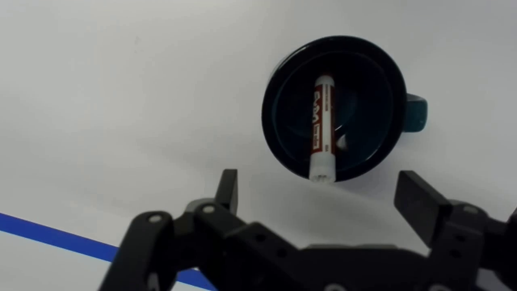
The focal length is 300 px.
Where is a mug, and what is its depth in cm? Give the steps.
Location: (379, 111)
Opposite edges: (274, 155), (393, 61)
Apparent size = √((393 − 274)² + (155 − 61)²) = 152 px
Real size ≈ 10.9 cm
Distance = focal length × real size / apparent size = 300 × 10.9 / 152 = 21.5 cm
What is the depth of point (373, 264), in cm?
8.9
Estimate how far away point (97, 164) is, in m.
0.32
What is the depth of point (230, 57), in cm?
28.1
